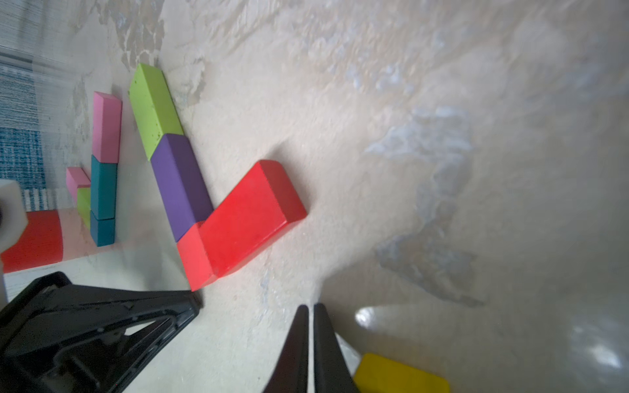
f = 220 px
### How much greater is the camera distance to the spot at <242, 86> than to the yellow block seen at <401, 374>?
Roughly 43 millimeters.

